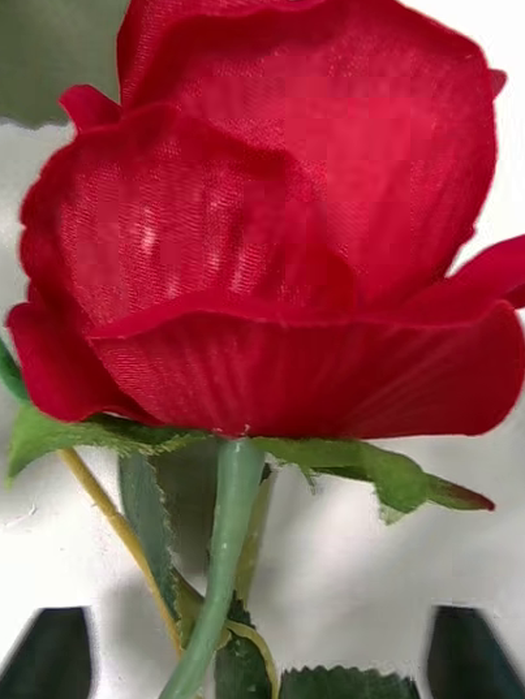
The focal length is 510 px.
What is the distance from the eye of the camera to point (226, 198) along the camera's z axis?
59 millimetres

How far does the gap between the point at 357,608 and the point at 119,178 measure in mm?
116

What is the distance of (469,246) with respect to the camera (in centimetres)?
13.3

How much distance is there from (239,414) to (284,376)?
0.037 feet

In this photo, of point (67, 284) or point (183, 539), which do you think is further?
point (183, 539)

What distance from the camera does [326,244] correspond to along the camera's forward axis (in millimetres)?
60

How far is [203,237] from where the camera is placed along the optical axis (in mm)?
61

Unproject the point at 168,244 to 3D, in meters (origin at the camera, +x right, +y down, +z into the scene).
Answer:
(-0.012, -0.013, 0.063)

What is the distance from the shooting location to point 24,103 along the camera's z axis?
0.117 meters

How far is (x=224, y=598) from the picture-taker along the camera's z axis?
0.287 ft

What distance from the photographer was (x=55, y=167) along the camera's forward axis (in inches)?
2.51

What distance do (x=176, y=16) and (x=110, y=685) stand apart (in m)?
0.137

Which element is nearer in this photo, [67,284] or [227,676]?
[67,284]

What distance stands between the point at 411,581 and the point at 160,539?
0.248 ft

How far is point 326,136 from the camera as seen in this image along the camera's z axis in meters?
0.059

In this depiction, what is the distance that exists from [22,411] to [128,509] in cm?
3.9

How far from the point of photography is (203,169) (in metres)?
0.058

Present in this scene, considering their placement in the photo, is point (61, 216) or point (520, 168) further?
point (520, 168)

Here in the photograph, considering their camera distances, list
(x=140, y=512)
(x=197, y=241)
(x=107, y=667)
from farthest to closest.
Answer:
1. (x=107, y=667)
2. (x=140, y=512)
3. (x=197, y=241)

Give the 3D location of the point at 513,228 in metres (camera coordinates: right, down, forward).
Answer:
(0.066, -0.032, 0.134)

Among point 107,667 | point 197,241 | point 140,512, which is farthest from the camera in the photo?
point 107,667

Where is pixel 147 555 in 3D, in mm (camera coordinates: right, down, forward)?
(-22, 39, 94)
